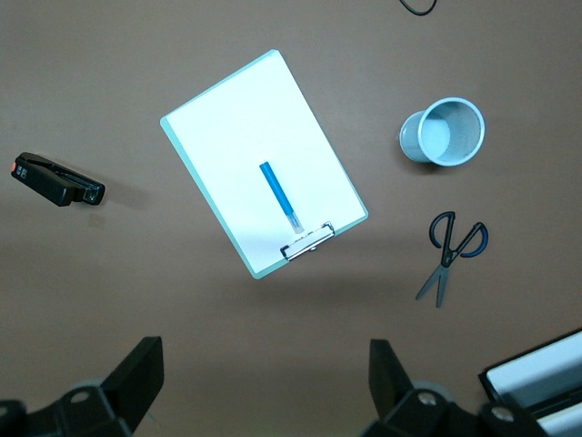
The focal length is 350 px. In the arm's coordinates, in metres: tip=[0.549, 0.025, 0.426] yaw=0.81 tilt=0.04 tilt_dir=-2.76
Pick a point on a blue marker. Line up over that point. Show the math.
Blue marker: pixel (265, 167)
Going straight down, the gripper lands at: (293, 230)
Offset right in the image ≈ -0.042 m
Offset up in the image ≈ 0.102 m
Image right, in the arm's axes = (cos(yaw), sin(yaw)) = (cos(0.81), sin(0.81)) = (0.689, 0.724)
Image up, in the arm's axes = (-sin(yaw), cos(yaw)) = (-0.724, 0.689)
Move = offset right × image right + offset up × image up = -0.042 × (0.689, 0.724) + 0.102 × (-0.724, 0.689) = (-0.103, 0.040) m
New position = tip + move = (0.549, 0.025) + (-0.103, 0.040) = (0.446, 0.065) m
Distance to move = √((-0.103)² + 0.040²) = 0.110 m
Lined up to begin with (within 0.02 m)? 0.110 ≥ 0.02, so no
